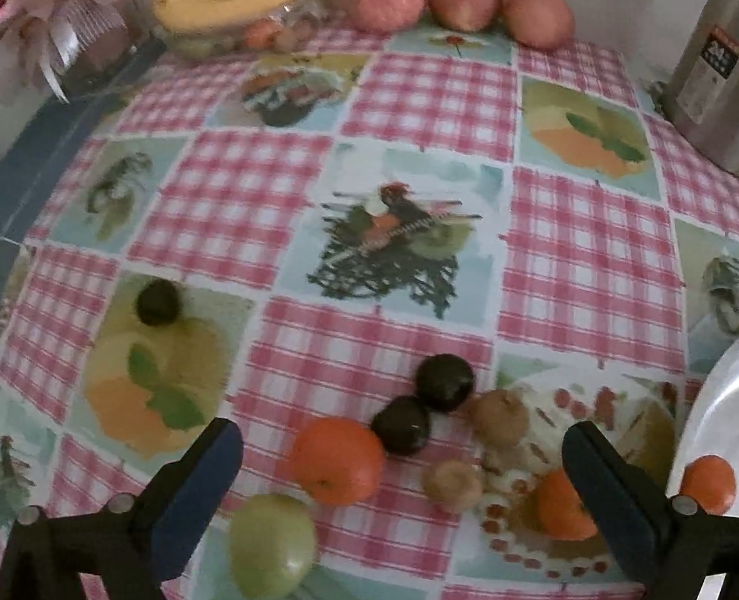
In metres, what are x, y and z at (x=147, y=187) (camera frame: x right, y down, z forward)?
(-0.178, -0.089, 0.261)

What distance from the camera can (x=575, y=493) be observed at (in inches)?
5.13

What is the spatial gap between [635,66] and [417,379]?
1.376 feet

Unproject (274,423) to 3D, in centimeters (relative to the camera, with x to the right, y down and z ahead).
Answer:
(-4.8, 6.1, 18.3)

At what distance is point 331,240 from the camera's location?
223 mm

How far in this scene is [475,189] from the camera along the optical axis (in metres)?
0.230

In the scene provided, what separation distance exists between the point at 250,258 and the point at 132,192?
142 millimetres

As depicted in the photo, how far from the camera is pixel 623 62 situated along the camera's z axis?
0.297 meters

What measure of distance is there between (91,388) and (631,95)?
0.505 meters

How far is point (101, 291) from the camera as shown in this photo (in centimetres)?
22.6

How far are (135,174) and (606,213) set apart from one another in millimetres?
362

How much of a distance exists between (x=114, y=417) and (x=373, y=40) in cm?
38.4

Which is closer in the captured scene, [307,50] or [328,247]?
[328,247]

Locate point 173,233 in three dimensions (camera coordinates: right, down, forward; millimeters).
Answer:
(-135, -46, 238)

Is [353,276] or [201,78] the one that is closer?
[353,276]

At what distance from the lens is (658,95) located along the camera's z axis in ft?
0.896

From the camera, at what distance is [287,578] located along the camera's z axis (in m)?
0.126

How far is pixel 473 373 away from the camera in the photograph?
0.169 m

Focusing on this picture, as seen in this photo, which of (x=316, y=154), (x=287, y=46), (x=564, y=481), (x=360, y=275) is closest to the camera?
(x=564, y=481)

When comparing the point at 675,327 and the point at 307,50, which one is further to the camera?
the point at 307,50

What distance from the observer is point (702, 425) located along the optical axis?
14.9 cm

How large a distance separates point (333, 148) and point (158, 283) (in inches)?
5.75

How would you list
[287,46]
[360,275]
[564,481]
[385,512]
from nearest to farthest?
[564,481], [385,512], [360,275], [287,46]
